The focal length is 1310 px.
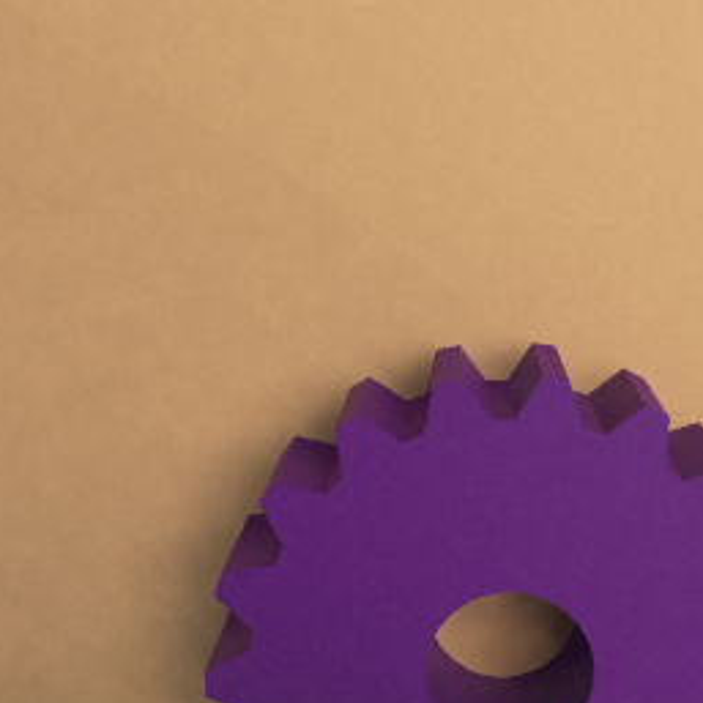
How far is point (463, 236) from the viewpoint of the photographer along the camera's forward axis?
131mm

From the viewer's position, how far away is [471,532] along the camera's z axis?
0.12 meters

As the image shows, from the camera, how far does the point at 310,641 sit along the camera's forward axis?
124 millimetres

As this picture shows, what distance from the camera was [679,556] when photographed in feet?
0.39

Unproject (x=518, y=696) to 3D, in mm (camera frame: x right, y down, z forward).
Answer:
(17, 35, 135)

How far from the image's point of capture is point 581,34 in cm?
12.6

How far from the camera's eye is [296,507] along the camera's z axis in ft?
0.40

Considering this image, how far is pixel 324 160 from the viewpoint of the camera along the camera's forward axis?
0.13 meters

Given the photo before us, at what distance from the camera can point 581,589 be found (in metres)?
0.12

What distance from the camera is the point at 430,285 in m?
0.13
